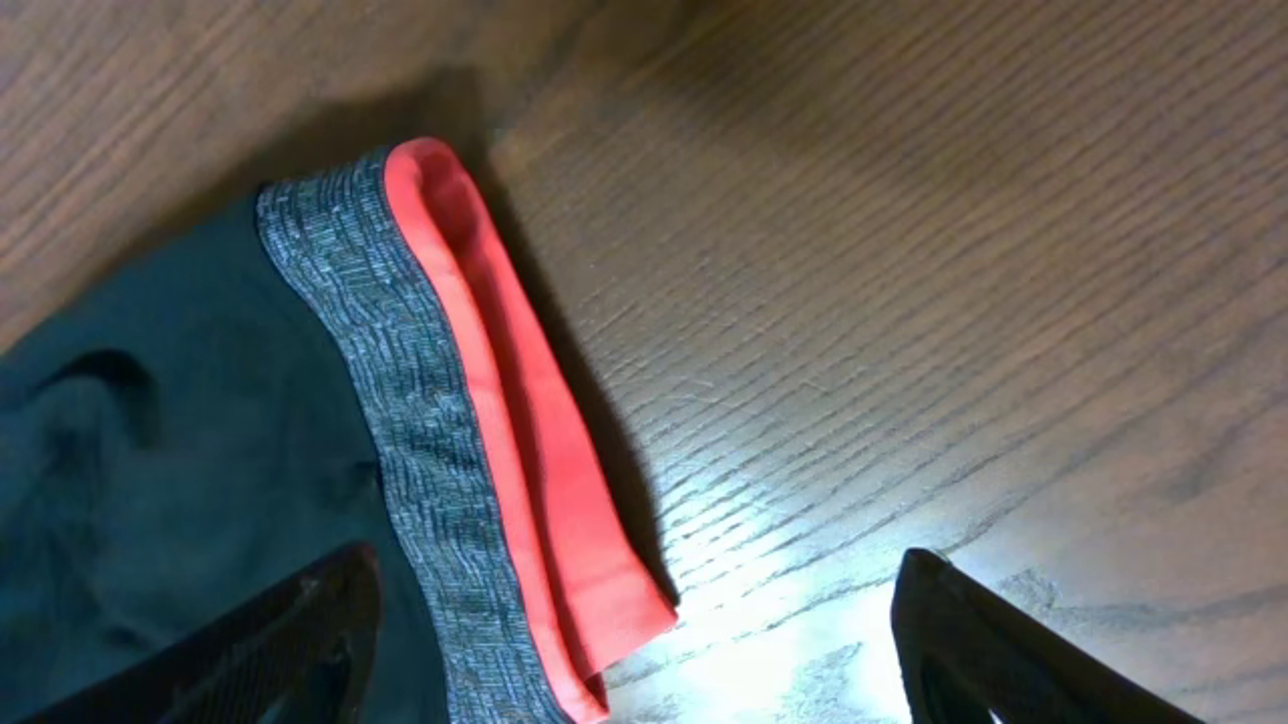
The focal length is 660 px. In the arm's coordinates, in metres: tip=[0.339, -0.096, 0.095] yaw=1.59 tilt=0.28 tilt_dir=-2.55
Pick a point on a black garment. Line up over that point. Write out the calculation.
Black garment: pixel (190, 479)
Where the gripper would land: (693, 407)
Error right in the image ≈ -0.176 m
Error up in the image ≈ -0.034 m
Image right, in the arm's axes = (cos(yaw), sin(yaw)) = (cos(1.59), sin(1.59)) = (-0.019, 1.000)
Image up, in the arm's axes = (-sin(yaw), cos(yaw)) = (-1.000, -0.019)
Move = error right * image right + error up * image up = -0.176 * (-0.019, 1.000) + (-0.034) * (-1.000, -0.019) = (0.037, -0.175) m
New position = tip + move = (0.339, -0.096) + (0.037, -0.175) = (0.376, -0.271) m
Length of the move = sqrt(0.037^2 + (-0.175)^2) = 0.179 m
Lined up to begin with (within 0.02 m)? 0.179 >= 0.02, so no
